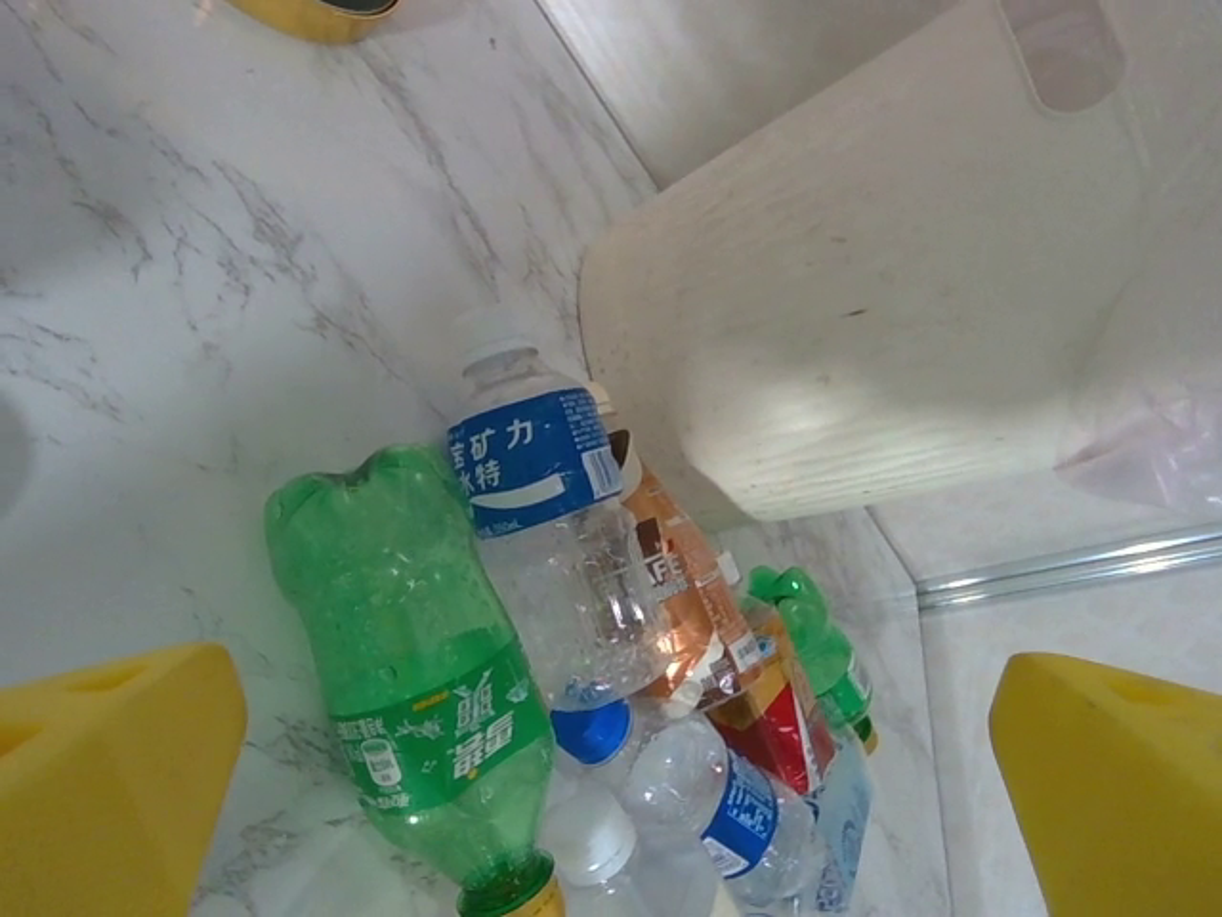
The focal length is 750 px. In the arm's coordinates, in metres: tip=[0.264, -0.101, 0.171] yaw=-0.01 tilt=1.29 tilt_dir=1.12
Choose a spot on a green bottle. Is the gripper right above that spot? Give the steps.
Green bottle: pixel (411, 669)
Spot straight below the gripper: (53, 773)
Error right in the image ≈ 0.060 m
Error up in the image ≈ 0.032 m
Image right, in the arm's axes = (cos(yaw), sin(yaw)) = (cos(-0.01), sin(-0.01)) = (1.000, -0.010)
Image up, in the arm's axes = (-sin(yaw), cos(yaw)) = (0.010, 1.000)
Move = error right × image right + error up × image up = 0.060 × (1.000, -0.010) + 0.032 × (0.010, 1.000) = (0.060, 0.031) m
Goal = tip + move = (0.264, -0.101) + (0.060, 0.031) = (0.324, -0.070) m
Length of the move = √(0.060² + 0.031²) = 0.068 m
Lined up (within 0.02 m)? 0.068 ≥ 0.02, so no
